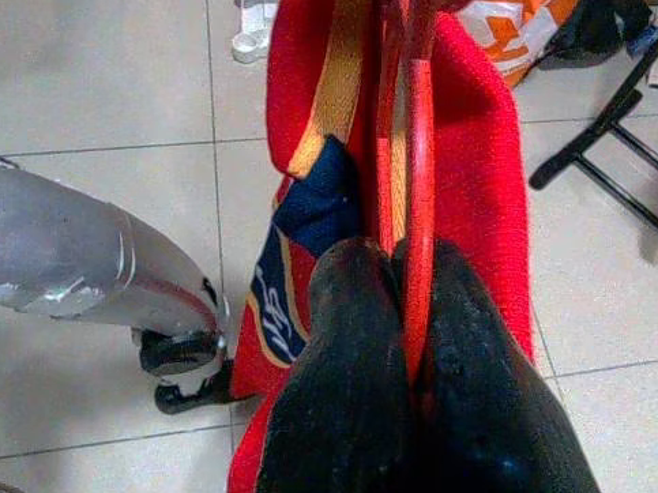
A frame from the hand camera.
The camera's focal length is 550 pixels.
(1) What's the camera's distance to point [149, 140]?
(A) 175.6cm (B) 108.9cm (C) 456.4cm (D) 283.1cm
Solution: B
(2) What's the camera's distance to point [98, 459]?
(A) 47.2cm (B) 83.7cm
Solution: B
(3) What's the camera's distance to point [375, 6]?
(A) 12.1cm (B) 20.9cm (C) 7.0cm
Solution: A
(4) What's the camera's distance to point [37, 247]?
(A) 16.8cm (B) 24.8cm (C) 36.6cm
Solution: C
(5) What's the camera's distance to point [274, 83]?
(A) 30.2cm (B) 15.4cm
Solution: B
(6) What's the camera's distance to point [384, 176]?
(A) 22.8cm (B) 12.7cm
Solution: B
